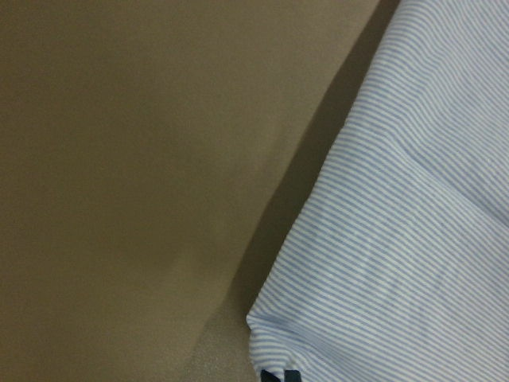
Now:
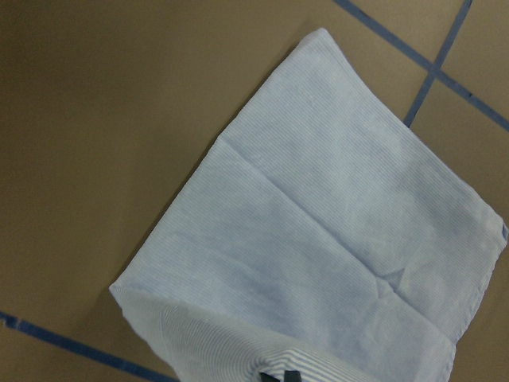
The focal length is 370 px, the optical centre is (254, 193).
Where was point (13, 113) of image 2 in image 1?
out of view
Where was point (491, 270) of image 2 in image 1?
out of view
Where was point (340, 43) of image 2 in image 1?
out of view
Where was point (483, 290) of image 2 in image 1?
out of view
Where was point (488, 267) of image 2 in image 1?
out of view
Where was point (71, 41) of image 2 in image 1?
out of view
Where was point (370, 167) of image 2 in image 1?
out of view
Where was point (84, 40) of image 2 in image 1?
out of view
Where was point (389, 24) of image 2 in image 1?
out of view
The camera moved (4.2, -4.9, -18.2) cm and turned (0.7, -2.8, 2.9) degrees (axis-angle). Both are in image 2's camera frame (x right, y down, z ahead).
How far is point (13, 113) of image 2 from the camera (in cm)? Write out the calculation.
In image 1: out of view, so can't triangulate
Depth by eye ≈ 30.3 cm
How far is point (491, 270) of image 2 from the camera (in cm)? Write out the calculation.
In image 1: out of view, so can't triangulate
Depth by eye ≈ 41.6 cm
